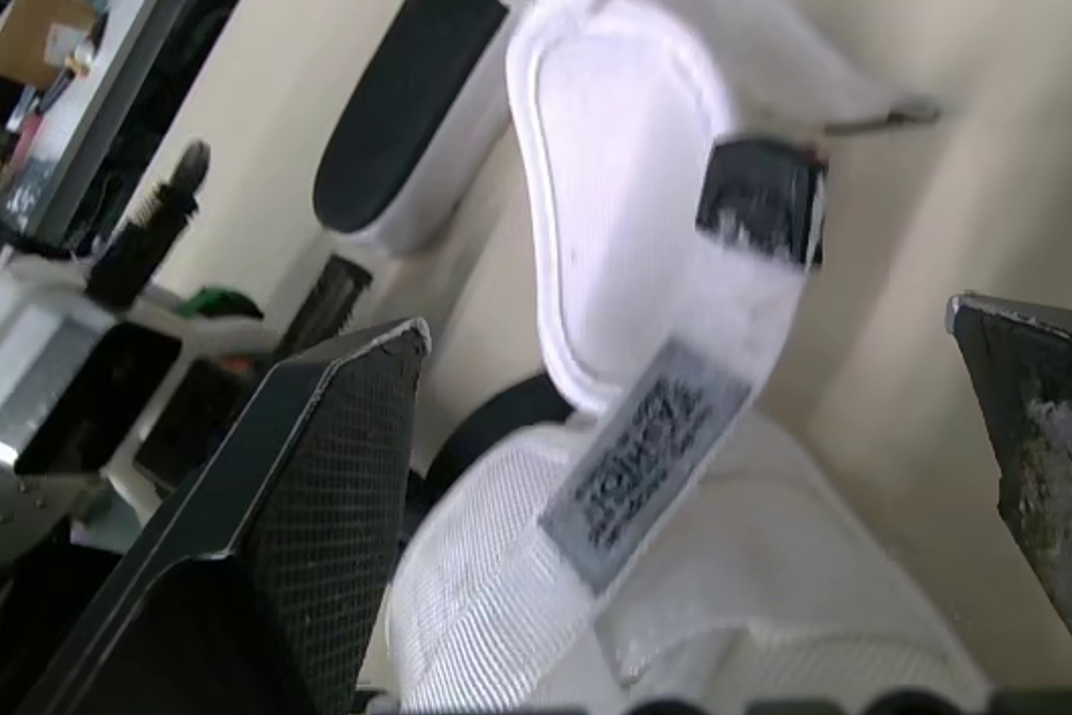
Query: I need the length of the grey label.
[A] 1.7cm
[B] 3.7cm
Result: [B]
